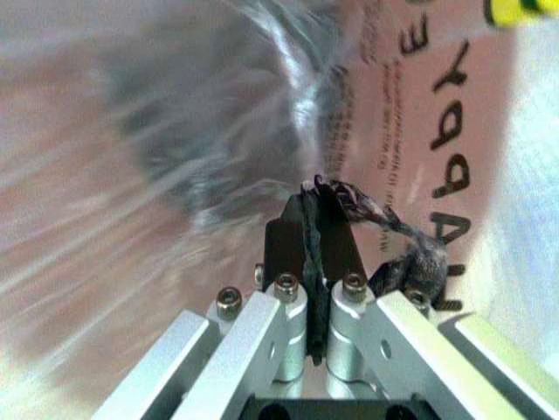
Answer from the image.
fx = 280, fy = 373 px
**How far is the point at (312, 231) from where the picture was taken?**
I'd say 11.7 centimeters.

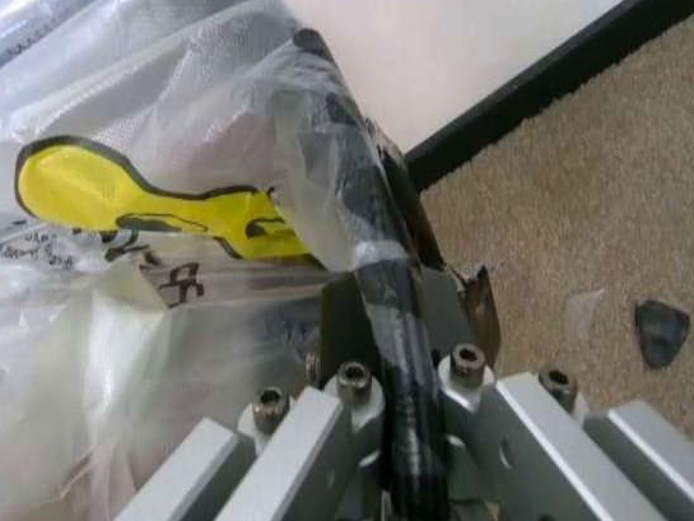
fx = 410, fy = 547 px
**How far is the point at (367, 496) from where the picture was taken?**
I'd say 8.9 centimeters.

